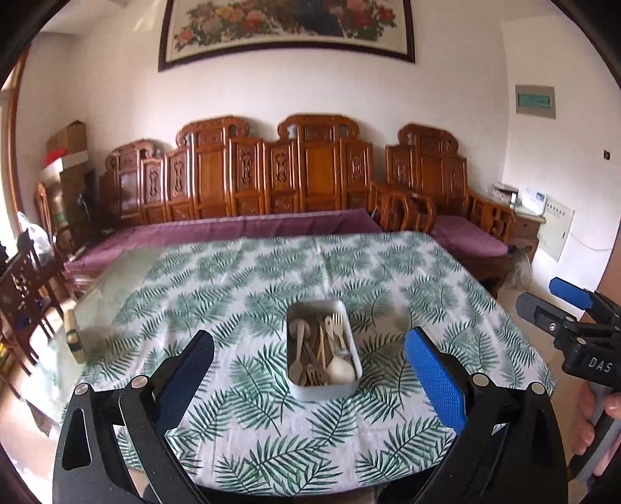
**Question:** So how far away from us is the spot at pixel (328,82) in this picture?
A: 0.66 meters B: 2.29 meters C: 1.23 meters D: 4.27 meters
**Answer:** C

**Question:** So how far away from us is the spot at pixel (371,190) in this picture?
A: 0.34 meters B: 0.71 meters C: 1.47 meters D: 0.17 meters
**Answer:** C

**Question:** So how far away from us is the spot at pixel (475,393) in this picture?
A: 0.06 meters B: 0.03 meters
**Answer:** A

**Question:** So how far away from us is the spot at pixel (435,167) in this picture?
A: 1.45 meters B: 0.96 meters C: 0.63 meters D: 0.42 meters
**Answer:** A

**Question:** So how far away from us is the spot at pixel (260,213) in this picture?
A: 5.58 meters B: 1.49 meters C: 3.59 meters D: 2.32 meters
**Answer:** B

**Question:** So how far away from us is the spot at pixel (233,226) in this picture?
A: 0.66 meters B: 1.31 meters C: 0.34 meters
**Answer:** B

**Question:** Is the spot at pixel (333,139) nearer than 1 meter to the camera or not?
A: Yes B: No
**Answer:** B

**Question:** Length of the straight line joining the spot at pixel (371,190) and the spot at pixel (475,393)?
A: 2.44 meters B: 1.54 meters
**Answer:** B

